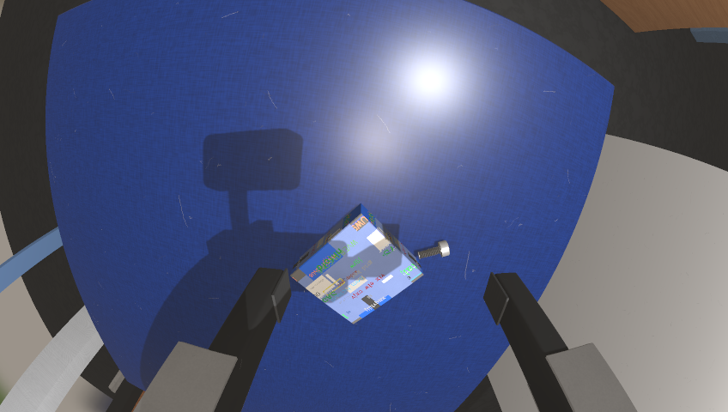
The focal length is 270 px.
Prompt: Can you tell how far the bolt at [438, 249] is from the camera?
a. 51.1cm b. 105.0cm c. 24.9cm d. 215.7cm
Response: c

Prompt: What is the depth value of the box at [356, 266]?
a. 23.4cm b. 14.9cm
Response: a

Prompt: What distance separates the point at [594, 49] from the point at [69, 276]?
a. 123.2cm b. 68.4cm c. 399.6cm d. 221.8cm
Response: c

Prompt: the depth at the point at [594, 49]?
a. 81.0cm b. 48.3cm c. 28.8cm
Response: a

Prompt: is the camera less than 9cm away from the point at [213, 63]
a. No b. Yes
Response: a

Prompt: I'd like to know the distance between the point at [557, 279] and the bolt at [438, 249].
a. 25.9cm b. 58.7cm c. 17.2cm d. 39.0cm
Response: b

Prompt: Estimate the camera's range to the point at [69, 276].
a. 47.6cm b. 125.6cm c. 77.3cm
Response: b

